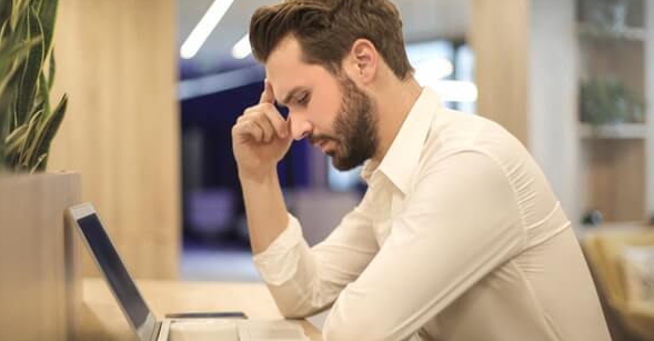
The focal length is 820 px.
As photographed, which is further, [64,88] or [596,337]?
[64,88]

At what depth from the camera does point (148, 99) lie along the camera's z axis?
429 cm

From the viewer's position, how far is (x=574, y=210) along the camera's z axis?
5128 mm

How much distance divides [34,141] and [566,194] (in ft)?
14.3

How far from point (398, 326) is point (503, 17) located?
3.90 meters

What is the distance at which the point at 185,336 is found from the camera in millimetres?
1186

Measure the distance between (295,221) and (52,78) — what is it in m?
0.61

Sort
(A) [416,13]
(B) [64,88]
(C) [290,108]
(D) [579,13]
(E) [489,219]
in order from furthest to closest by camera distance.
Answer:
(A) [416,13] → (D) [579,13] → (B) [64,88] → (C) [290,108] → (E) [489,219]

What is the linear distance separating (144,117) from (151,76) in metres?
0.22

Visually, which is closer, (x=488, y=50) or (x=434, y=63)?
(x=488, y=50)

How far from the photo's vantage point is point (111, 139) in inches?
169

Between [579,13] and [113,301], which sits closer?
[113,301]

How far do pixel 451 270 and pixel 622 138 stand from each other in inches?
173

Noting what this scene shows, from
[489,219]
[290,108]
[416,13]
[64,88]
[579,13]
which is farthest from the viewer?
[416,13]

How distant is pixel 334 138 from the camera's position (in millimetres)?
1680

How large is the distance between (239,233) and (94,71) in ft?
25.4

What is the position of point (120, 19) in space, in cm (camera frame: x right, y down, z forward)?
(-108, -79, 428)

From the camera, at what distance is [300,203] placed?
8339 millimetres

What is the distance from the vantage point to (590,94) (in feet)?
16.3

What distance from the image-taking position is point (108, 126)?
4274 millimetres

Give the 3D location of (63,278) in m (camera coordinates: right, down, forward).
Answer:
(-0.35, 0.14, 1.10)

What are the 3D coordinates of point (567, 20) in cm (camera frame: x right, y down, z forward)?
(146, -91, 498)

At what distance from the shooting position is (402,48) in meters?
1.74
